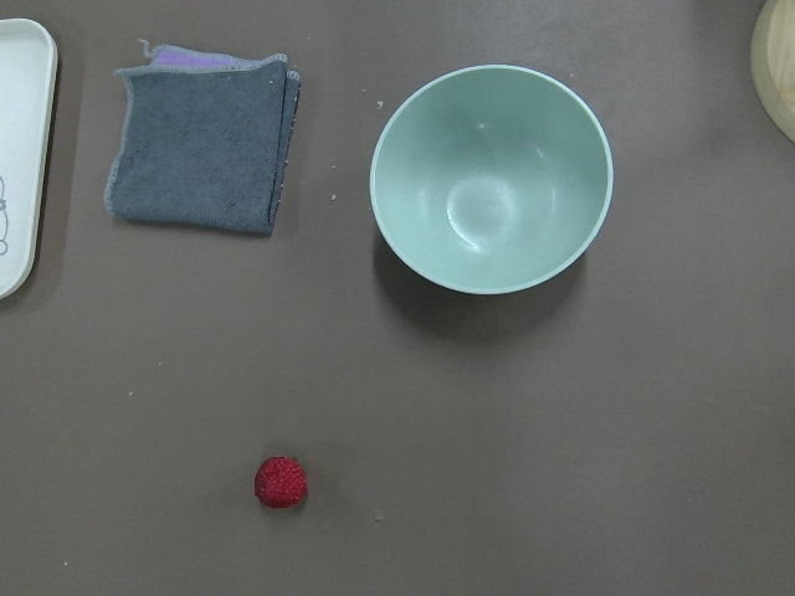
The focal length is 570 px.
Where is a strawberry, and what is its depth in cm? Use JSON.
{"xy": [280, 481], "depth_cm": 34.0}
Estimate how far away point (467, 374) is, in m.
0.360
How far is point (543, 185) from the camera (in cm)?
35.7
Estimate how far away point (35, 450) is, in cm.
39.6
